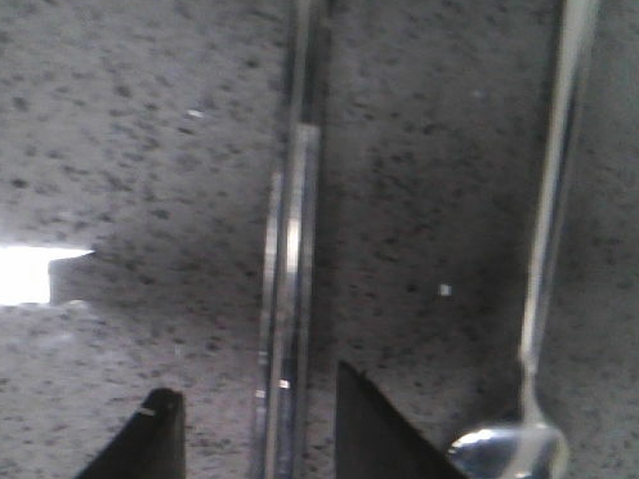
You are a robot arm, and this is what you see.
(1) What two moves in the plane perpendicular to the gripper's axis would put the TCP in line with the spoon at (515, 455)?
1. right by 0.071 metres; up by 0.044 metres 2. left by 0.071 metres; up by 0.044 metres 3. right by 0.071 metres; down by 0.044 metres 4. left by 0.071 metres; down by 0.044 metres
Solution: 3.
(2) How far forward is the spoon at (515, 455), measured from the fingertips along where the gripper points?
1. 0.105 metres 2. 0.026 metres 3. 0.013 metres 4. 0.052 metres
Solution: 4.
